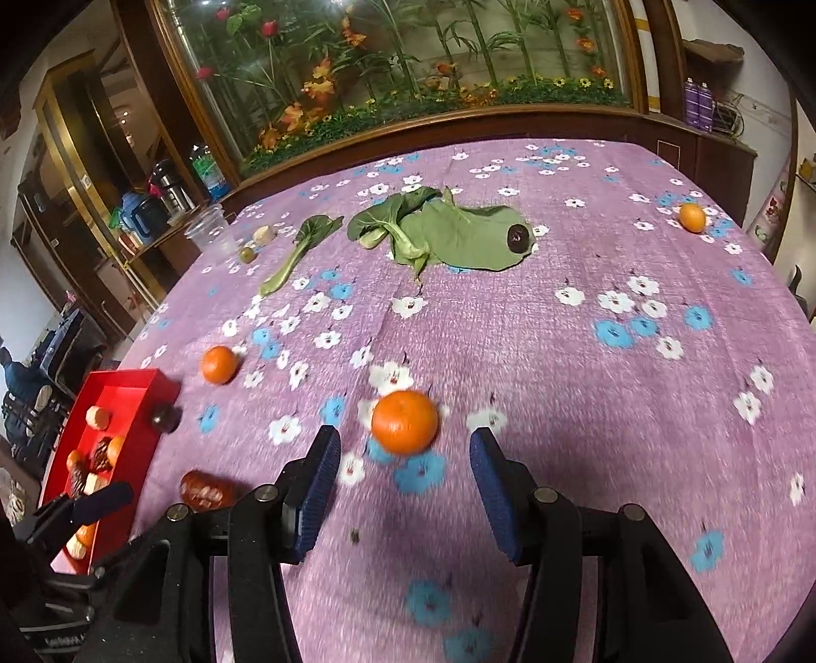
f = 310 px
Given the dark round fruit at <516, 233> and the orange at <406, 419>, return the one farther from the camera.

It's the dark round fruit.

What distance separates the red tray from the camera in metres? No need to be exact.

About 0.28 metres.

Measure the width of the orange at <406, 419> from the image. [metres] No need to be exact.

I'd say 0.03 metres.

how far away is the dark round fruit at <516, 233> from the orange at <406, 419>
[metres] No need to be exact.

Estimated: 0.18 metres.

